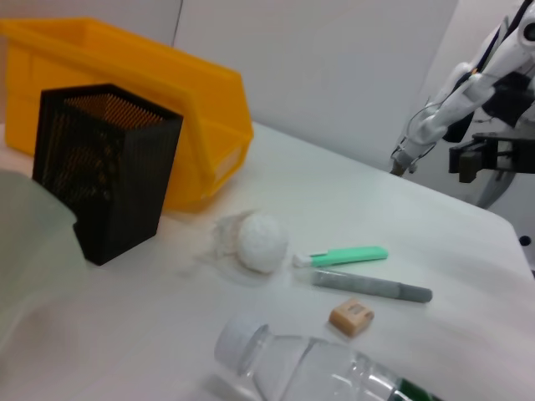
If the bottle located at column 290, row 368 were moved to exactly where the eraser is, would it look bigger in the photo? no
Suppose a fan blew on the eraser from the side that faces away from the centre of the picture. Which way would it get pushed, right or left? left
